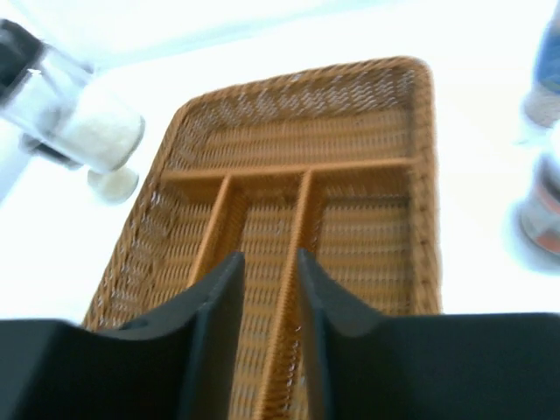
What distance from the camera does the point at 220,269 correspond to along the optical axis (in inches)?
4.65

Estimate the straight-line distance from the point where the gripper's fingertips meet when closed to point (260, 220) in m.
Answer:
0.21

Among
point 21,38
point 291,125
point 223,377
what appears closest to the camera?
point 223,377

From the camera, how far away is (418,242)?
23.2cm

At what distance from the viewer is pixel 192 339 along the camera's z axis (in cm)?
6.4

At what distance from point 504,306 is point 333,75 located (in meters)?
0.26

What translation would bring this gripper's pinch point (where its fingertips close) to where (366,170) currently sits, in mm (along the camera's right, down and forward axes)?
(75, -55, 137)

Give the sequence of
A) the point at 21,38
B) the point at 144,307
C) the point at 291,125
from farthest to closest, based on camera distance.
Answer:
the point at 291,125
the point at 144,307
the point at 21,38

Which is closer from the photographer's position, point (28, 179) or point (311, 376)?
point (311, 376)

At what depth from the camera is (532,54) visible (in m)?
0.35

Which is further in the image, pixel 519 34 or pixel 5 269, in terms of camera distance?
pixel 5 269

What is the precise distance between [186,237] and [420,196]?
24.8 centimetres

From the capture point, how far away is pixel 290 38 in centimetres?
52.4

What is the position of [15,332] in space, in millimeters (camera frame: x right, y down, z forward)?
(-26, 12, 33)

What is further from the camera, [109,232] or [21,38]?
[109,232]

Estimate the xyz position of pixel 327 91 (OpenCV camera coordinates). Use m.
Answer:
(0.049, -0.130, 0.368)

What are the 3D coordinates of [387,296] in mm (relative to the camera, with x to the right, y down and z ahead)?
(84, 66, 273)

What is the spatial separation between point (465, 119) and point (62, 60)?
355 mm

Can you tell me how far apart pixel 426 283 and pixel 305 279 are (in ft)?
0.48

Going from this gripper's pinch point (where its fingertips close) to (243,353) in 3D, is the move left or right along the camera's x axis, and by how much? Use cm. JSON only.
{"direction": "left", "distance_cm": 2.8}

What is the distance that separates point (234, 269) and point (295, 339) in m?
0.17

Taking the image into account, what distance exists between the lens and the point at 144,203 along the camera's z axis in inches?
14.23

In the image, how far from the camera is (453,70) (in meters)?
0.37

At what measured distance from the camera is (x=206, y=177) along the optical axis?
0.35 m

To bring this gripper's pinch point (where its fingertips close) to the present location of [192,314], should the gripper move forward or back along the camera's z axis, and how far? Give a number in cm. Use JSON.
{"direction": "back", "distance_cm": 7.0}

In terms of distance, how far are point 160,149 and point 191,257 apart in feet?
0.43

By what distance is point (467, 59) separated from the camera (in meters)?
0.38
